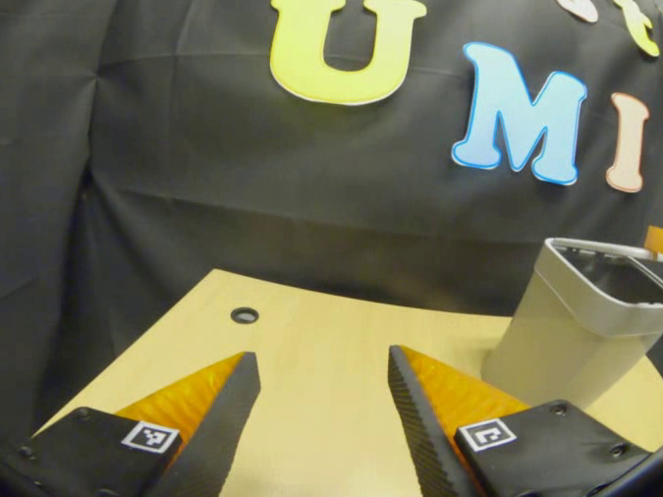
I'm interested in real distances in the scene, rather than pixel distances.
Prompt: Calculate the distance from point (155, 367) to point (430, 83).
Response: Straight line: 77.3 centimetres.

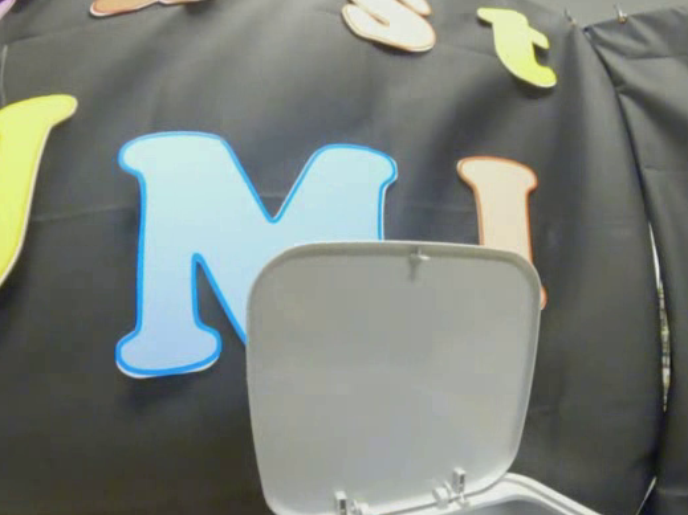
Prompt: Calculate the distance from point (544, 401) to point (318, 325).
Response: Straight line: 60.3 centimetres.

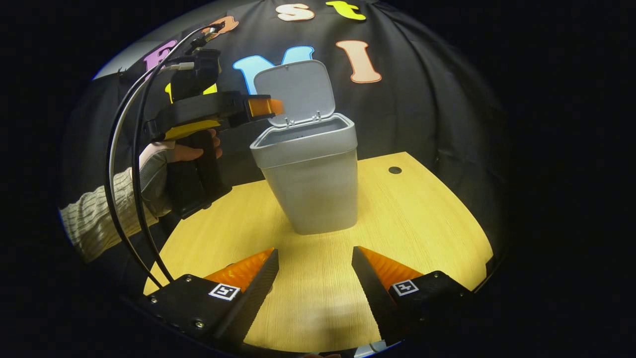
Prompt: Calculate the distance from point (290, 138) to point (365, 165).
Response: Straight line: 36.0 centimetres.

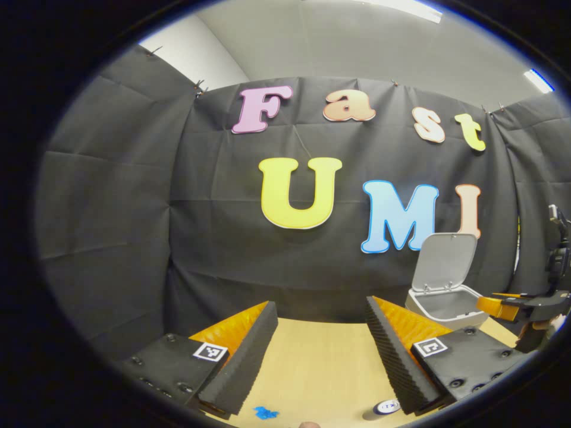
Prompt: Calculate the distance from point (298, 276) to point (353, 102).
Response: Straight line: 89.9 centimetres.

